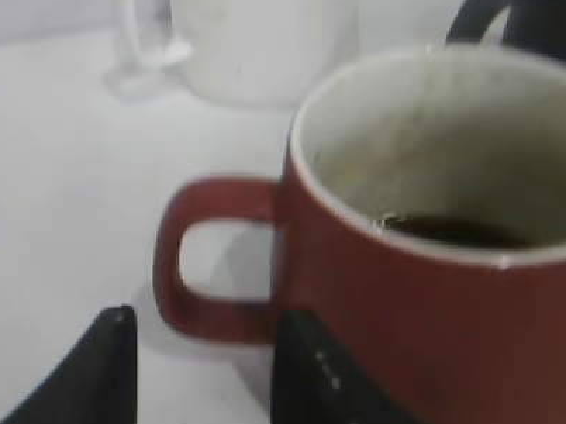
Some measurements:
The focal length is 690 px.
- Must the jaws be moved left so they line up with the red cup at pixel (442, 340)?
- no
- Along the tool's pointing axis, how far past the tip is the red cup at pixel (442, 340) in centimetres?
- Roughly 1.5 centimeters ahead of the tips.
